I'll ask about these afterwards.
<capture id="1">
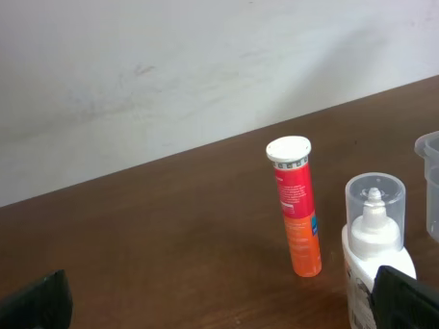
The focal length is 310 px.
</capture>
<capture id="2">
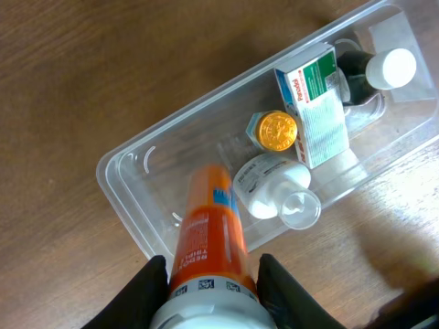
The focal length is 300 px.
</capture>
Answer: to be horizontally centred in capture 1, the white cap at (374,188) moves left.
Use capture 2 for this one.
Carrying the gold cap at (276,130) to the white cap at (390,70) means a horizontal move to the right in the frame.
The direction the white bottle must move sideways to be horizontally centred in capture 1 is left.
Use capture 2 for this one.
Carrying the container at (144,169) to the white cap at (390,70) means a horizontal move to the right in the frame.
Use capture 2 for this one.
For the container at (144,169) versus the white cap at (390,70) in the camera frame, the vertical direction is down.
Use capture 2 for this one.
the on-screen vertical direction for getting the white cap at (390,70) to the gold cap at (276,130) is down
